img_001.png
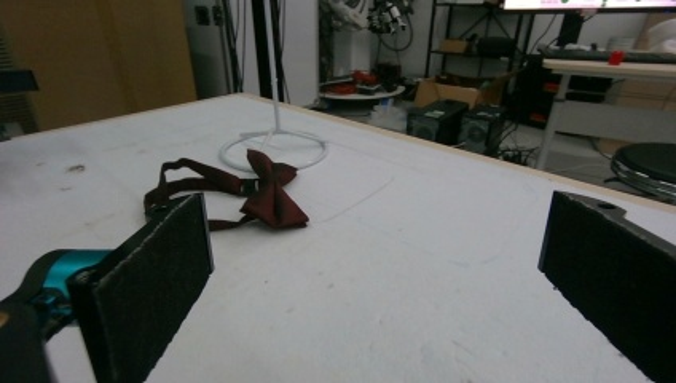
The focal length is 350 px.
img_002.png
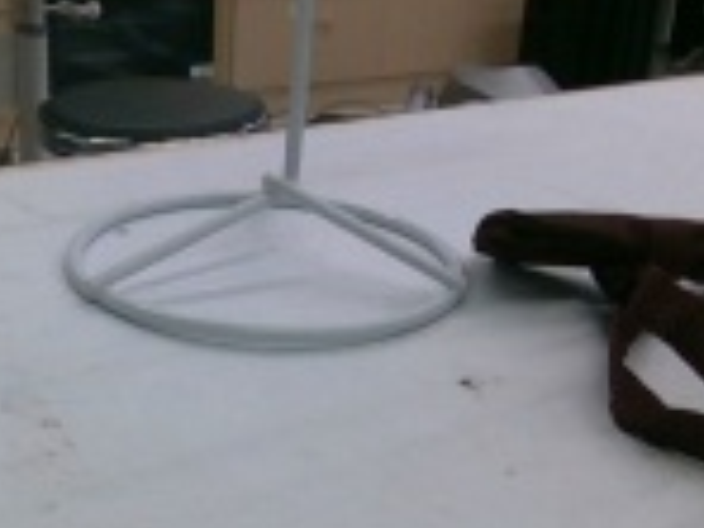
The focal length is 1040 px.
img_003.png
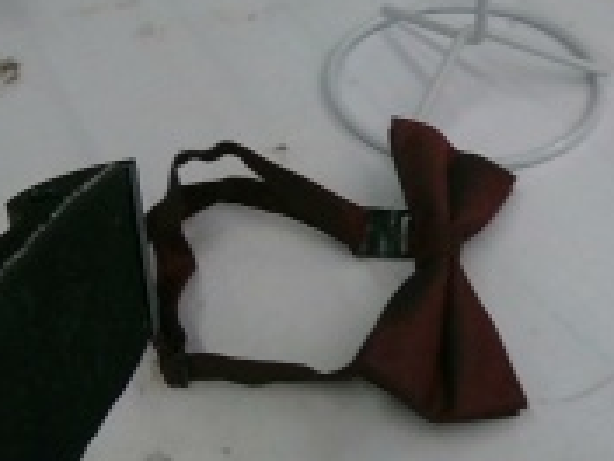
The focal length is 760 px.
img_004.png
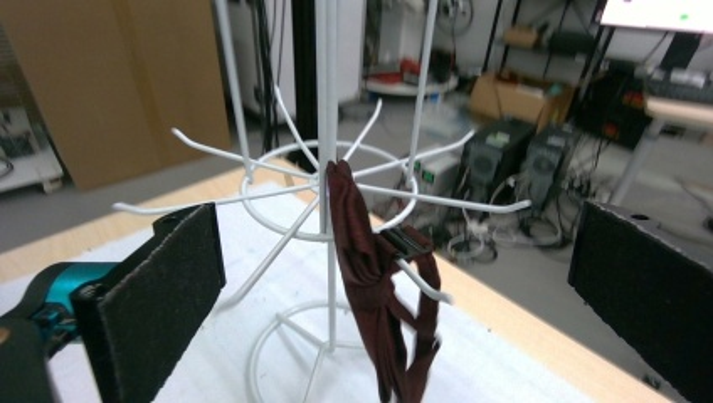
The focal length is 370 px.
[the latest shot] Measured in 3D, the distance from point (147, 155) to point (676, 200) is 264.0 cm.
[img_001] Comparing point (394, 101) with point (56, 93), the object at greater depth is point (394, 101).
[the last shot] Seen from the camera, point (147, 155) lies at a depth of 171.5 cm.
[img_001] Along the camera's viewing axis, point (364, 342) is 19.0 cm out.
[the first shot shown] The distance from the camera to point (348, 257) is 26.0 cm.
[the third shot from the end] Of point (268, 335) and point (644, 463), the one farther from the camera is point (268, 335).
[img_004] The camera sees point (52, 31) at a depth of 130.4 cm.
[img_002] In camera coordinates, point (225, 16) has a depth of 231.8 cm.
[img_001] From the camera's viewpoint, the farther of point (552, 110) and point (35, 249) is point (552, 110).
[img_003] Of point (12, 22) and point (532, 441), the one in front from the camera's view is point (532, 441).
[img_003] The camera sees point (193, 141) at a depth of 34.6 cm.
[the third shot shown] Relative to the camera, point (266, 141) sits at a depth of 34.2 cm.
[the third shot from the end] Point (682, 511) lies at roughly 25.6 cm from the camera.
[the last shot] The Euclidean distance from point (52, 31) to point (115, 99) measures 29.8 cm.
